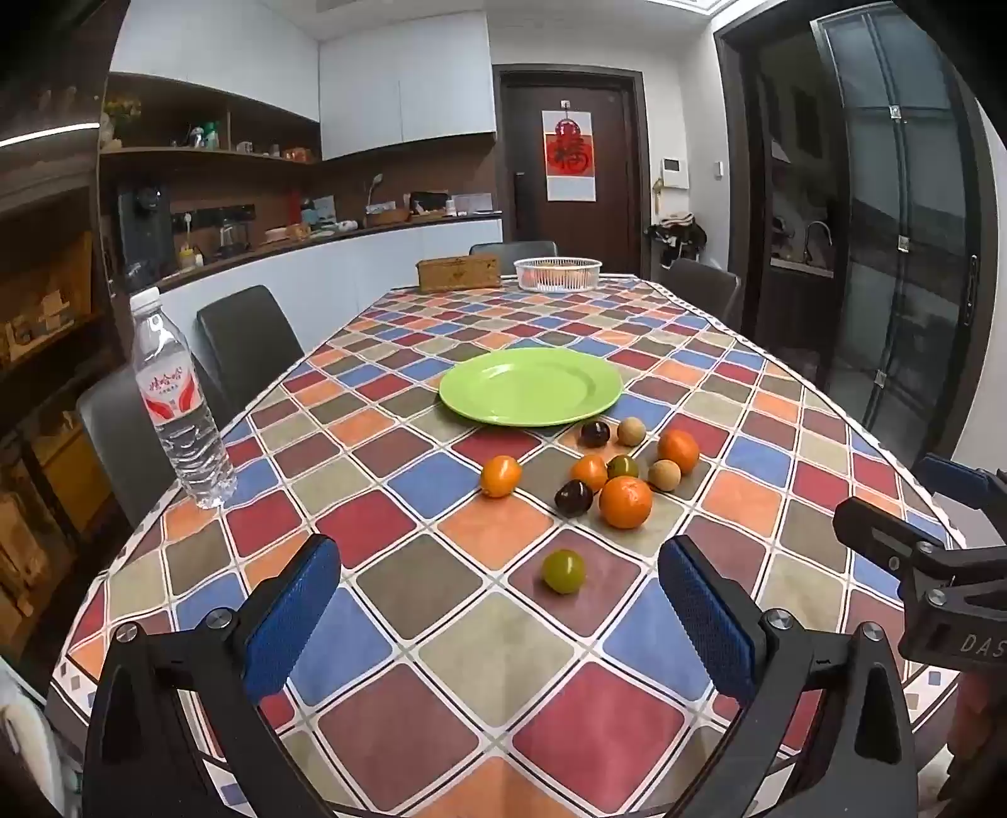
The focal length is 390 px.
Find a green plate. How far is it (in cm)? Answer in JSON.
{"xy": [533, 384], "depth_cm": 49.0}
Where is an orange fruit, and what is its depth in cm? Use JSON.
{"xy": [627, 498], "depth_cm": 26.1}
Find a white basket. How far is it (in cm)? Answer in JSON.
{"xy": [551, 274], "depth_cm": 100.0}
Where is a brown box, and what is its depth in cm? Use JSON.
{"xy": [477, 271], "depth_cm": 111.0}
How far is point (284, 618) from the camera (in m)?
0.07
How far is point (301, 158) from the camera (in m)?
1.63
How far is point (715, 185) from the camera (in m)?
1.67
